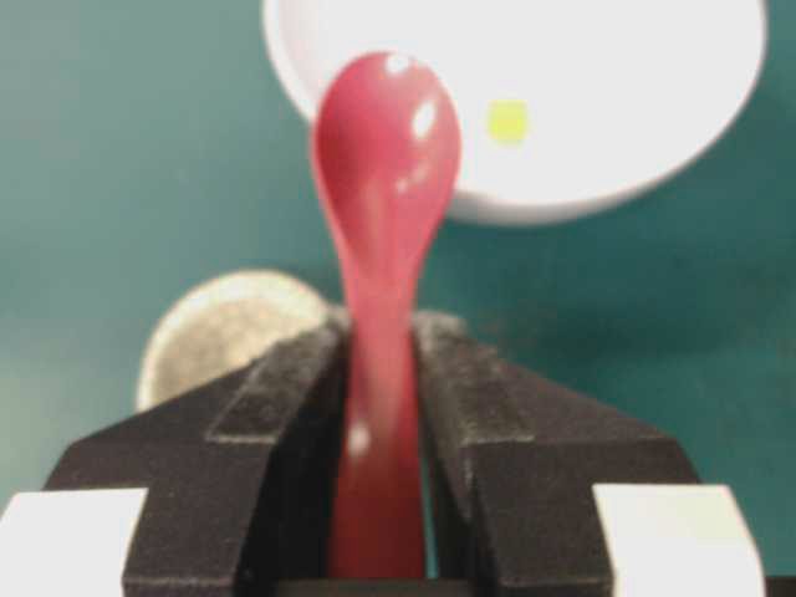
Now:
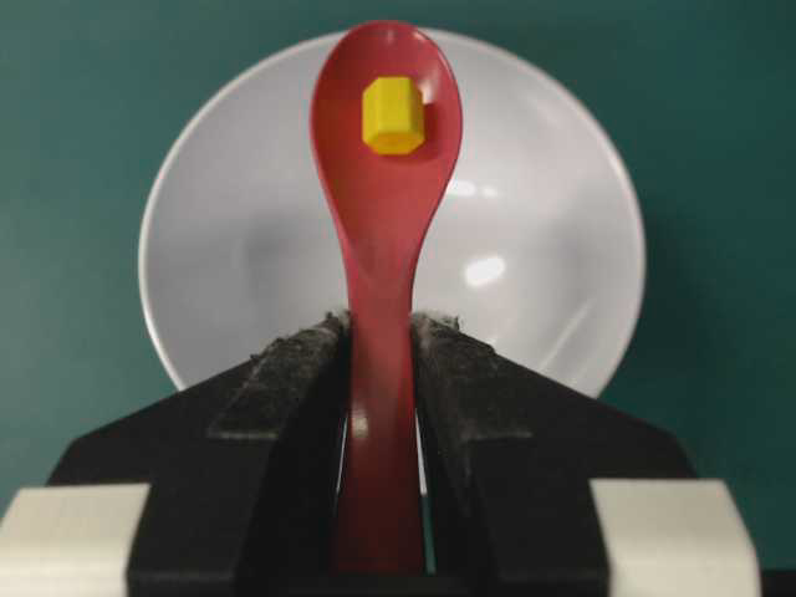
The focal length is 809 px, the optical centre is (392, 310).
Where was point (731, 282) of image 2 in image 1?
out of view
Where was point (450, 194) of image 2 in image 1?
[535, 13]
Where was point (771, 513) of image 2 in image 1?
out of view
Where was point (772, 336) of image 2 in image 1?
out of view
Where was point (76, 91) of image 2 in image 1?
out of view
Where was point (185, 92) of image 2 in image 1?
out of view
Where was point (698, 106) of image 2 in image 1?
out of view
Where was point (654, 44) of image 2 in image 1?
out of view
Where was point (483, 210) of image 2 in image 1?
[567, 26]
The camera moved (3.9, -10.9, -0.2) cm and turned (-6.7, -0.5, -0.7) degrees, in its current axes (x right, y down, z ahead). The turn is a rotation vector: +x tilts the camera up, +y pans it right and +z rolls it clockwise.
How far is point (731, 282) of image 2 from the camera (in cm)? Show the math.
In image 1: out of view, so can't triangulate
Depth: about 31.1 cm
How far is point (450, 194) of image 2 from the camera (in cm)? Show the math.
In image 1: (535, 13)
Lens distortion: small
Corrected for the turn = (535, 13) rotated by (6.7, 0.5, 0.7) degrees = (554, -98)
Parallax in y = -98 - 194 = -292 px
Pixels from centre = -98 - 310 = -408 px
Depth = (focal length * move down - pixels from centre * move ahead) / parallax = (809 * (-10.9) - (-408) * (-0.2)) / (-292) = (-8818.1 - 81.6) / (-292) = -8899.7 / (-292) = 30.5 cm
